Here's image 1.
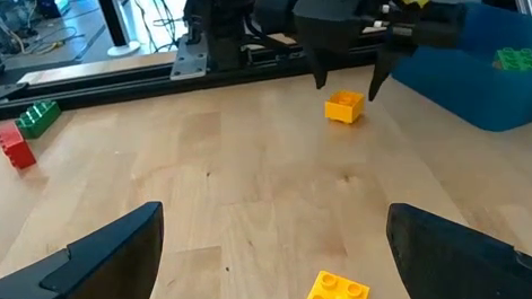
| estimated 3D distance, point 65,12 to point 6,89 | 478.0cm |
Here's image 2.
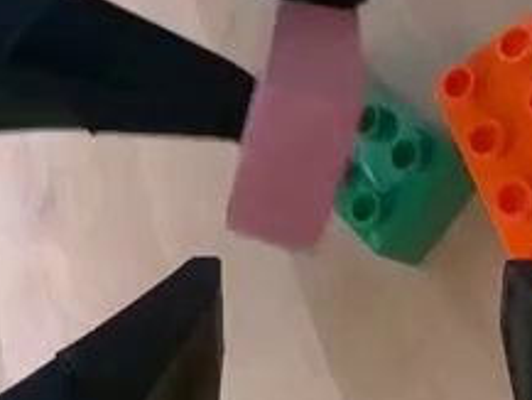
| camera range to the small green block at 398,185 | 19.2cm |
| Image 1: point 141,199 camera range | 33.6cm |
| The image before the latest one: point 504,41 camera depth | 46.2cm |
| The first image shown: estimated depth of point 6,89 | 54.5cm |
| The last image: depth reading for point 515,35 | 17.9cm |
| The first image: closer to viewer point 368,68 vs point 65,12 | point 368,68 |
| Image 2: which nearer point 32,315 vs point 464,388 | point 464,388 |
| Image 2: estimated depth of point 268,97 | 10.5cm |
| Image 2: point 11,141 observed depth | 35.6cm |
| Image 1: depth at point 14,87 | 54.6cm |
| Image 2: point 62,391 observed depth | 6.9cm |
